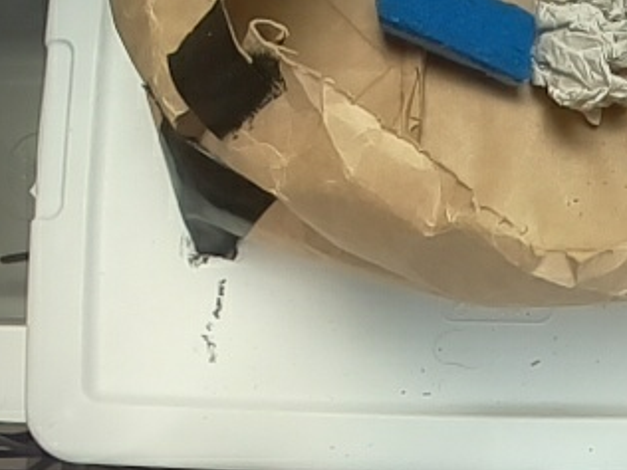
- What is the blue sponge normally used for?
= It is normally used for scrubbing and wiping surfaces clean.
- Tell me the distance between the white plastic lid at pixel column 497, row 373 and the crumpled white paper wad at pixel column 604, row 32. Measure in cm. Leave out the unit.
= 14.5
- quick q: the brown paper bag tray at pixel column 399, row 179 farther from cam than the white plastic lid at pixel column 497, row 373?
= No
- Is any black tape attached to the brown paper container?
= Yes, black tape is attached.
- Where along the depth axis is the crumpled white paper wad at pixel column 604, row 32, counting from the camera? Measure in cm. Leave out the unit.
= 25.5
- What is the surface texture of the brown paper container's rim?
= Creased and wrinkled.
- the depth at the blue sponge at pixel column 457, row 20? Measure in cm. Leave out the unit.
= 27.4
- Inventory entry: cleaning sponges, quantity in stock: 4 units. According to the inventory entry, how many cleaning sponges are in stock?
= The inventory entry lists 4 units of cleaning sponges in stock.
